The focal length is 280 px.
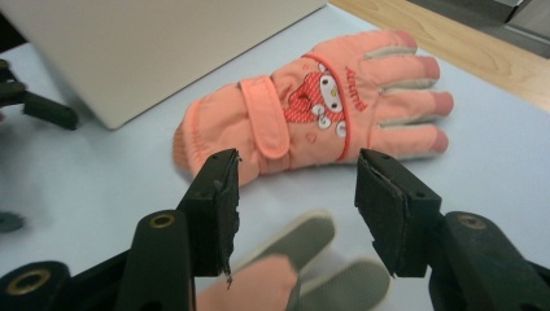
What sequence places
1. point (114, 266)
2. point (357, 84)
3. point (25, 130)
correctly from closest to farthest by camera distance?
point (114, 266)
point (357, 84)
point (25, 130)

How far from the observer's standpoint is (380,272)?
172 mm

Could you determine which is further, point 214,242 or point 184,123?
point 184,123

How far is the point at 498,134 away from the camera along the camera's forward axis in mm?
225

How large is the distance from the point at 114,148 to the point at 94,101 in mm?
42

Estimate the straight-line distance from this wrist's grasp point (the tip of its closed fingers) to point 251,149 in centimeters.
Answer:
8.4

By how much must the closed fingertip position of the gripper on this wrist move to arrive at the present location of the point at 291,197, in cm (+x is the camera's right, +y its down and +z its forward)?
(0.3, 2.5, 9.6)

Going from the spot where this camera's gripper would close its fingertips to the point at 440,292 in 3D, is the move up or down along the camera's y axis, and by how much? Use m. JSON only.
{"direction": "down", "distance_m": 0.026}

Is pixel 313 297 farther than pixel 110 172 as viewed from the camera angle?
No

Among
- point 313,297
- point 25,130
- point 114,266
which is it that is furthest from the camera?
point 25,130

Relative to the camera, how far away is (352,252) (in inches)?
7.29

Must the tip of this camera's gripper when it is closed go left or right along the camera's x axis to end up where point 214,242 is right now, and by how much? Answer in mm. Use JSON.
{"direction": "left", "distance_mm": 25}

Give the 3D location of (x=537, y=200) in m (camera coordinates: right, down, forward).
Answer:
(0.183, 0.031, 0.195)

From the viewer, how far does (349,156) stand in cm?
19.7

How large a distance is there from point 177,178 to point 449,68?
0.268m

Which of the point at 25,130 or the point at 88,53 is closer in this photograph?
the point at 88,53

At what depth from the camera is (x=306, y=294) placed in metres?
0.168

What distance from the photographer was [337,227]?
19.4 cm

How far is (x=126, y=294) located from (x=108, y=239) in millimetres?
182

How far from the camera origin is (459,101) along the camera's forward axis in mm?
245

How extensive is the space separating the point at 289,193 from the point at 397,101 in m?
0.102

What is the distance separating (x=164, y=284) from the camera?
0.051 m

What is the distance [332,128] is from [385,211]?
0.377ft

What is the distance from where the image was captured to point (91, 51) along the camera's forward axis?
199 mm

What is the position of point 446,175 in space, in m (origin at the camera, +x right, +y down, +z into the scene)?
(0.128, 0.015, 0.209)

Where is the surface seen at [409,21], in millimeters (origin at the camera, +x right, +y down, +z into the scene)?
(165, -164, 344)

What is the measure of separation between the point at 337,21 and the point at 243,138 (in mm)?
208
